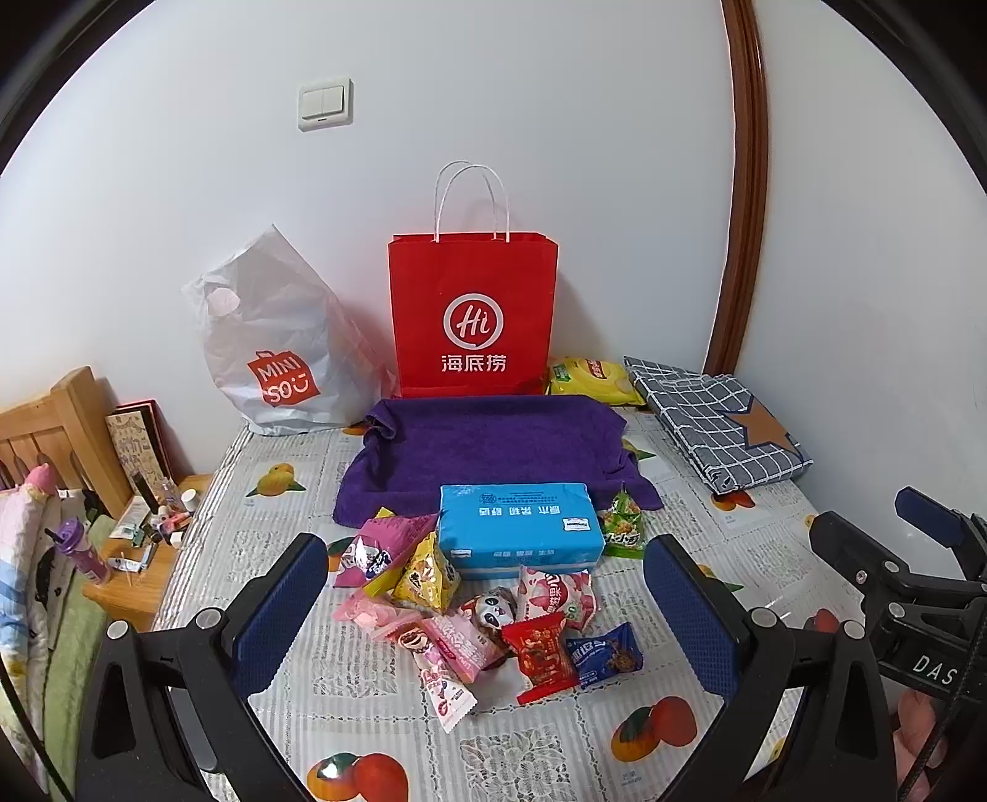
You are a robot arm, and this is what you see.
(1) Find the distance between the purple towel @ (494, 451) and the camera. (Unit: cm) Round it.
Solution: Depth: 52 cm.
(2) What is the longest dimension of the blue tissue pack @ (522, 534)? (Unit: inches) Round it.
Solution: Around 6 in, longest side.
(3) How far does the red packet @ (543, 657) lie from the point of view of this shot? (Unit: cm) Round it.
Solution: The depth is 25 cm.
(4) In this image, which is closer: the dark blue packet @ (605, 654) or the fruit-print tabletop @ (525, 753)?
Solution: The fruit-print tabletop is closer.
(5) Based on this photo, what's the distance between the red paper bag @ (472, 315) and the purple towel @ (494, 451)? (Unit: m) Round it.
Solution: Looks like 0.19 m.
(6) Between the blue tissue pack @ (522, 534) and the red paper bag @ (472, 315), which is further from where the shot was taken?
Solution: The red paper bag, it's more distant.
